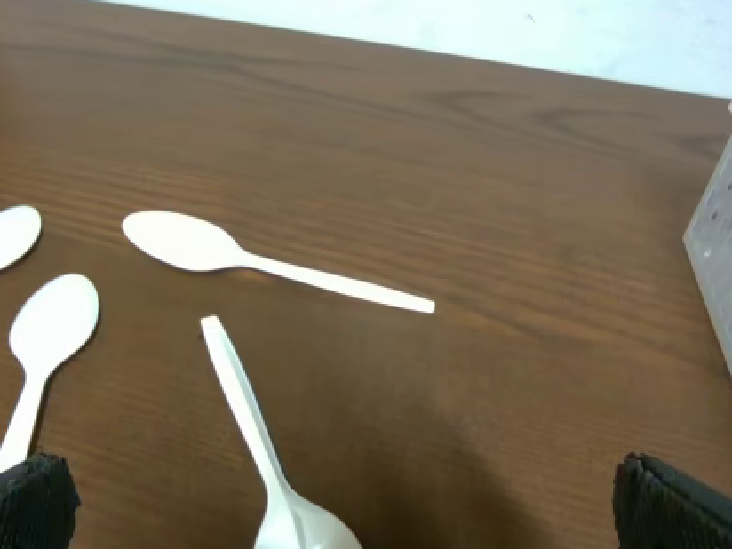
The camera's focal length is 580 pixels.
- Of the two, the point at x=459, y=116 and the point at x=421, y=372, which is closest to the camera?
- The point at x=421, y=372.
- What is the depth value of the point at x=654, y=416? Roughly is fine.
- 268 mm.
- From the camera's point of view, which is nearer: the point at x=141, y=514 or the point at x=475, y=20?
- The point at x=141, y=514.
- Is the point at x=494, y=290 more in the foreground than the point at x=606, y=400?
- No.
